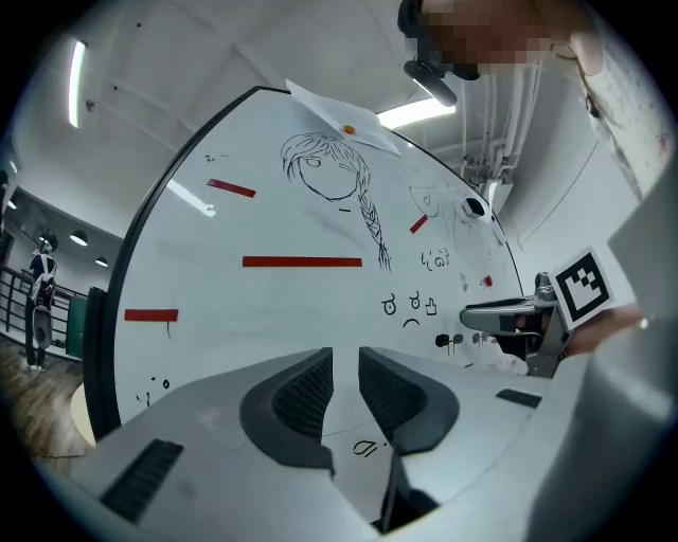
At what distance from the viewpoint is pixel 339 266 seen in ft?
0.584

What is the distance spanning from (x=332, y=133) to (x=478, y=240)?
484 mm

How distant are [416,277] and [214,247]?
252 mm

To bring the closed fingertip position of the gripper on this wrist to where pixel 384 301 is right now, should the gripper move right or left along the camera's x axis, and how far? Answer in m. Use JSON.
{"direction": "right", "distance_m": 0.043}

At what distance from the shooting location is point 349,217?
0.681 feet

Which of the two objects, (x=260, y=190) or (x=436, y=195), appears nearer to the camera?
(x=260, y=190)

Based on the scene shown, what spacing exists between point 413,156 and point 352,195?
35.7cm

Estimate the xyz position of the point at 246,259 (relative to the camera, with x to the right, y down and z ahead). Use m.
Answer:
(-0.092, -0.011, 0.141)

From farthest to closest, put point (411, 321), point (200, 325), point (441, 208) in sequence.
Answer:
point (441, 208)
point (411, 321)
point (200, 325)

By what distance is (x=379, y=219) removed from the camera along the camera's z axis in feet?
0.756

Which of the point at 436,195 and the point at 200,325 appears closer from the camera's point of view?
the point at 200,325

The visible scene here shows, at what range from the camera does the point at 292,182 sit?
0.192m

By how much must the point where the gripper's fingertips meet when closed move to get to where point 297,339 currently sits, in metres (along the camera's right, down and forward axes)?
(-0.048, 0.009, 0.026)

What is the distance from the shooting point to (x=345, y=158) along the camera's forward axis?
25.5 cm

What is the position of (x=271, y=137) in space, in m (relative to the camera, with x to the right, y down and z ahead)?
(-0.116, -0.223, 0.207)

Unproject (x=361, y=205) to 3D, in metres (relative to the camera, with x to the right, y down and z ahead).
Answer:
(0.030, -0.096, 0.225)

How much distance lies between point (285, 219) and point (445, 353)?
28.5cm

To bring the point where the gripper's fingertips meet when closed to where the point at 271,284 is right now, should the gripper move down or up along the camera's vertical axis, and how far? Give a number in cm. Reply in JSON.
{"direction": "up", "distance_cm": 4.1}

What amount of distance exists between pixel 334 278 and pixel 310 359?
0.310ft

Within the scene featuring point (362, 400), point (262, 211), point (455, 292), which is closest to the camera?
point (362, 400)

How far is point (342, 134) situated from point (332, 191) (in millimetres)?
194

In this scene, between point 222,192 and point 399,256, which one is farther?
point 399,256

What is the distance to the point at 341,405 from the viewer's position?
12.8cm

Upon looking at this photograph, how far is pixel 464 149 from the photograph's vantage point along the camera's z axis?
4.769ft

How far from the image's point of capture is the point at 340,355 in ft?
0.479

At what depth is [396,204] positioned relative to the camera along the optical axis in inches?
10.34

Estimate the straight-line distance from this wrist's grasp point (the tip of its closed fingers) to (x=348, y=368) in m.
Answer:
0.055
